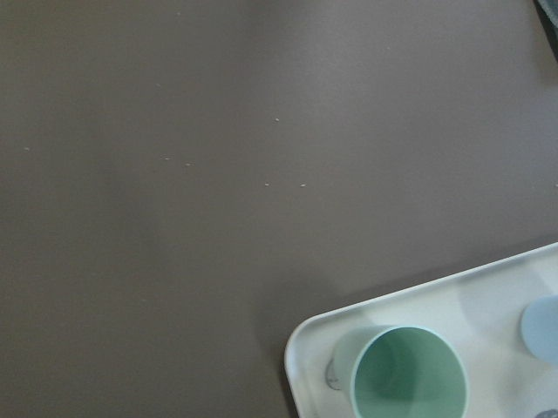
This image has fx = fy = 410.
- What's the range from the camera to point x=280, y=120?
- Point x=280, y=120 sits about 0.349 m away.
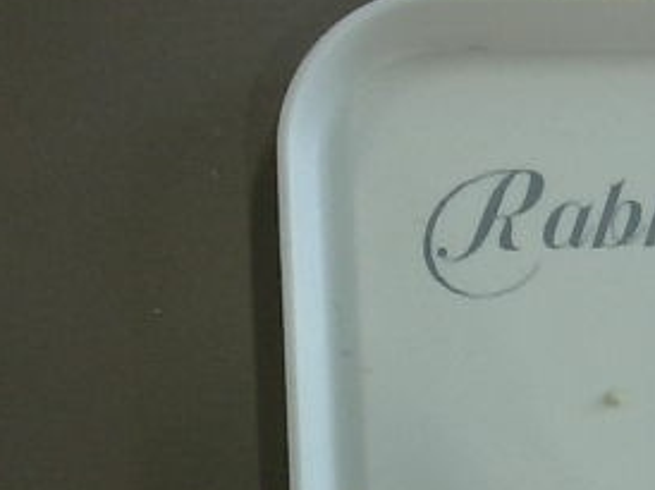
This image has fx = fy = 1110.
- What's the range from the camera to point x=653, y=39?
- Point x=653, y=39 sits about 0.242 m away.
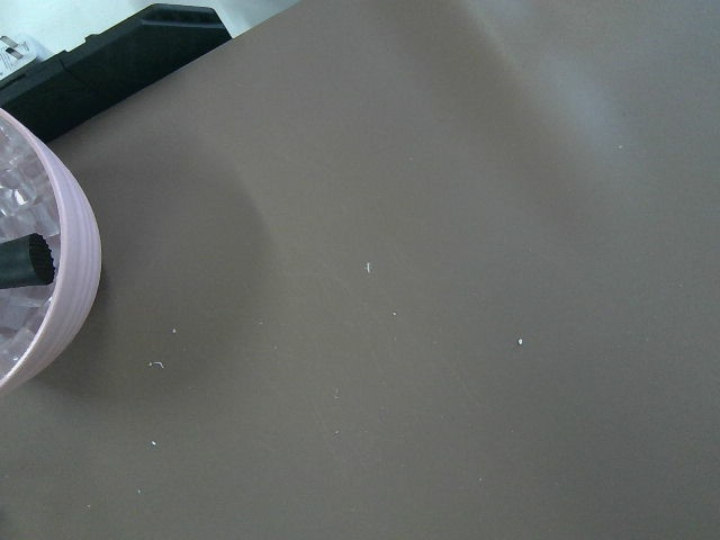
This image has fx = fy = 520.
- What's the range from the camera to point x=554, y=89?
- Point x=554, y=89 sits about 0.363 m away.
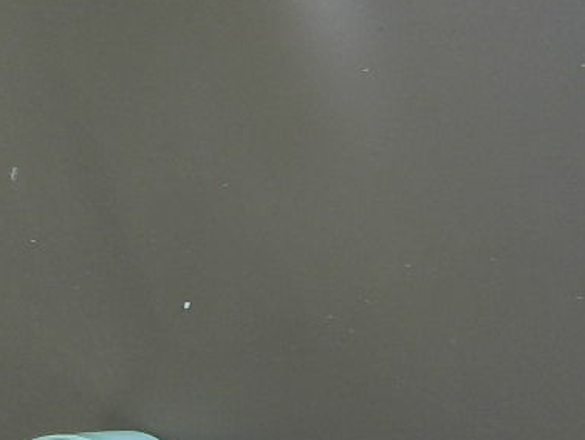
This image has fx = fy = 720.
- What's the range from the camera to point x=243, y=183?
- Point x=243, y=183 sits about 0.352 m away.
